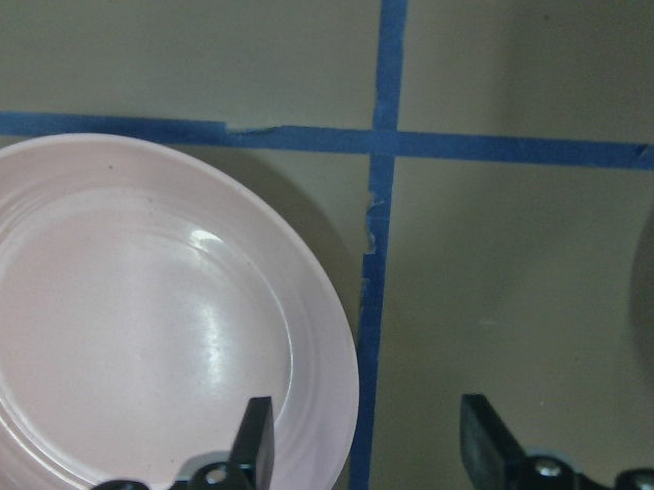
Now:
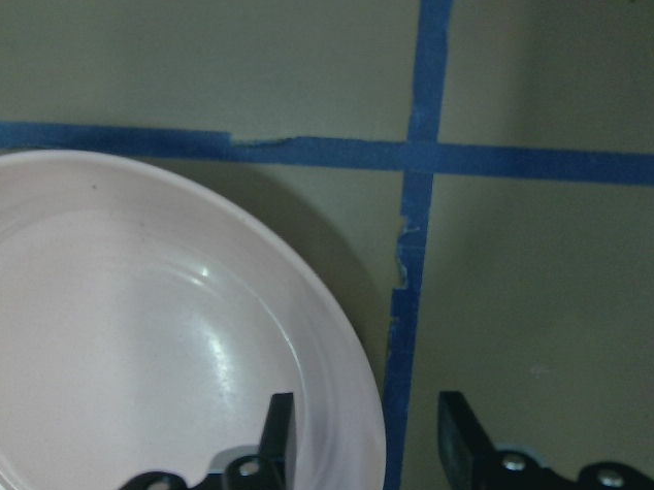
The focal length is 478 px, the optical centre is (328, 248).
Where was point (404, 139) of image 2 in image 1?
[370, 128]
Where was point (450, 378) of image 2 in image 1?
[412, 330]
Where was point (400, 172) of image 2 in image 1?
[367, 155]
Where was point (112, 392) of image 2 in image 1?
[121, 350]
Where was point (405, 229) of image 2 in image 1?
[373, 203]
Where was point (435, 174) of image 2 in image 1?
[396, 157]
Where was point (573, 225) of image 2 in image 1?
[508, 198]
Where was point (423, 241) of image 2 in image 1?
[387, 213]
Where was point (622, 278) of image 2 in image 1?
[550, 241]
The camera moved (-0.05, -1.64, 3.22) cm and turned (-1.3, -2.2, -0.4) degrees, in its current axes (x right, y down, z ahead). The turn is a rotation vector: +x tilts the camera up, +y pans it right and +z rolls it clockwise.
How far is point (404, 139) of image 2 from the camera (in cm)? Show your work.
In image 1: (370, 128)
Lens distortion: small
Without the rotation = (370, 128) rotated by (1.3, 2.2, 0.4) degrees = (390, 116)
Disparity in y = 116 - 139 = -23 px
Pixels from centre = 116 - 248 = -132 px
Depth = (focal length · move down - pixels from centre · move ahead) / disparity = (478 · (-1.64) - (-132) · 3.22) / (-23) = (-783.92 - (-425.04)) / (-23) = -358.88 / (-23) = 15.6 cm
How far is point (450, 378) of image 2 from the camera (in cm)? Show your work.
In image 1: (412, 330)
Lens distortion: small
Without the rotation = (412, 330) rotated by (1.3, 2.2, 0.4) degrees = (430, 320)
Disparity in y = 320 - 378 = -58 px
Pixels from centre = 320 - 248 = 72 px
Depth = (focal length · move down - pixels from centre · move ahead) / disparity = (478 · (-1.64) - 72 · 3.22) / (-58) = (-783.92 - 231.84) / (-58) = -1015.76 / (-58) = 17.5 cm
